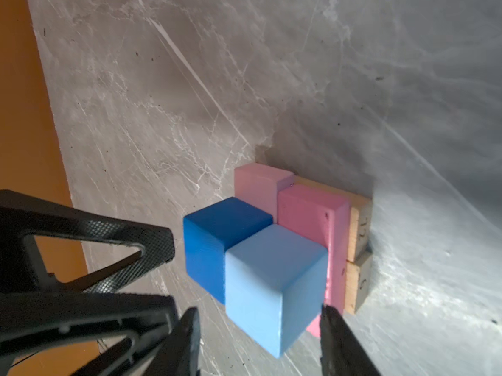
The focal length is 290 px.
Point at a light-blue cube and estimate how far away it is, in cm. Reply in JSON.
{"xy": [276, 263], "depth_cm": 10.6}
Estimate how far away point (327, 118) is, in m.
0.139
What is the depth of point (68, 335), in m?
0.083
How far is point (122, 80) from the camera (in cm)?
28.7
